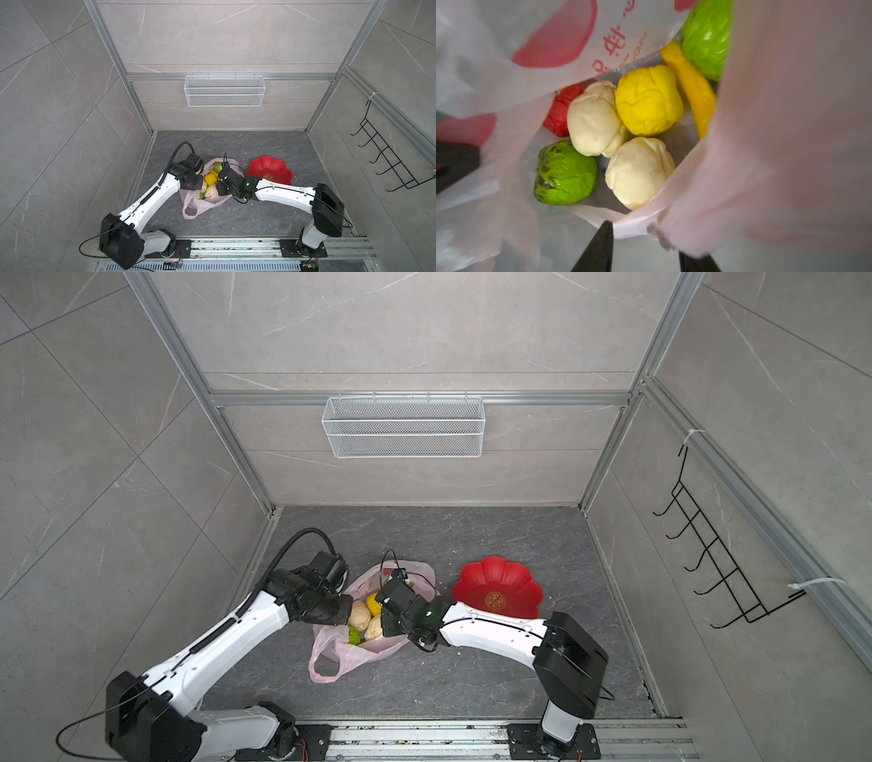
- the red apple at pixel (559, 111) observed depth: 20 cm
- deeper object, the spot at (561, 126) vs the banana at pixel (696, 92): the spot at (561, 126)
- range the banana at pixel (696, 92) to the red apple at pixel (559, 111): 16 cm
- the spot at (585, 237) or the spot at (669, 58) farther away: the spot at (585, 237)
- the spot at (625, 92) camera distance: 17 cm
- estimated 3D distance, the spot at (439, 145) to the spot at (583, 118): 10 cm
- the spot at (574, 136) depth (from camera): 18 cm
